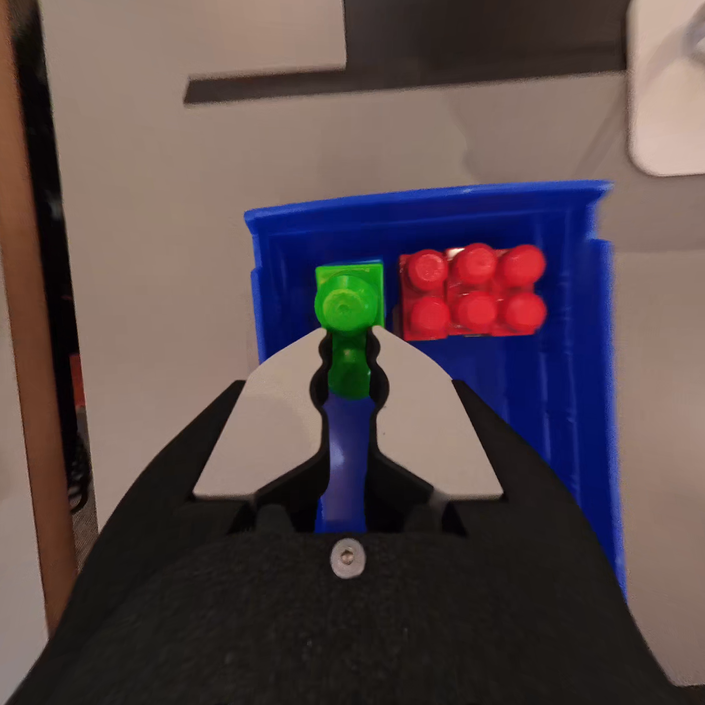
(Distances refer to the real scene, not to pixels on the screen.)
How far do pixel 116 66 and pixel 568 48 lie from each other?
405 mm

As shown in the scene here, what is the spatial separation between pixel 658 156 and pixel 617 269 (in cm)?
10.2

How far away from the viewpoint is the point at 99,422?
0.932 feet

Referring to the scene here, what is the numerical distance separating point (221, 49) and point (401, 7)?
16.5 centimetres

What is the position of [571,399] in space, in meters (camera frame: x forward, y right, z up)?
(0.201, 0.149, -0.032)

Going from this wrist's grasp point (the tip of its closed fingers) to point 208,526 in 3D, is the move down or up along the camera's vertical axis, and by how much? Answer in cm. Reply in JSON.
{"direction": "down", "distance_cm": 4.3}

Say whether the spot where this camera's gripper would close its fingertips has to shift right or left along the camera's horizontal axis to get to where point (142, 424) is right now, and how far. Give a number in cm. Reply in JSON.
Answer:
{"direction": "left", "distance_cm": 20.0}

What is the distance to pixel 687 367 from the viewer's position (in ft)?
0.905

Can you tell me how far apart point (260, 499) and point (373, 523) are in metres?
0.262

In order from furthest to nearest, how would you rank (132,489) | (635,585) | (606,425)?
1. (635,585)
2. (606,425)
3. (132,489)

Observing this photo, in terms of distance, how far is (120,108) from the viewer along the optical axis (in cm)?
27.0

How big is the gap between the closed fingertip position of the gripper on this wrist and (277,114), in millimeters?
251

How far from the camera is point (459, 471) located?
0.067m

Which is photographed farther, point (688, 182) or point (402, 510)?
point (688, 182)

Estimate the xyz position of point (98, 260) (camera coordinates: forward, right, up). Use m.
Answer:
(0.277, -0.238, 0.086)

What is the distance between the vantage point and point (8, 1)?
27.3 cm

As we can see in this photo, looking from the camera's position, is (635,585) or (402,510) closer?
(402,510)

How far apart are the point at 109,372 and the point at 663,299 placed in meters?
0.524

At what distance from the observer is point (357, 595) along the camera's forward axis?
0.147 ft

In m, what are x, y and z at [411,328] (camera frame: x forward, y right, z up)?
(0.211, 0.042, 0.017)

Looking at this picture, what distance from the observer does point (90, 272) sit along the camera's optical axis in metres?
0.278

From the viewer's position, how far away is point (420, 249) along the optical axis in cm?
23.7

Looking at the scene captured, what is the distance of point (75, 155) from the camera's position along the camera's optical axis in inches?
10.73

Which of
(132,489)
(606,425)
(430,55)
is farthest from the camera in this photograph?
(430,55)

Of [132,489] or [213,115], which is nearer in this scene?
[132,489]

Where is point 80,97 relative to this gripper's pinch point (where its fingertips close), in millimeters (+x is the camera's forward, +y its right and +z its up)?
(126, -246, 223)

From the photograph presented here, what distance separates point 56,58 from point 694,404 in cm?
66.7
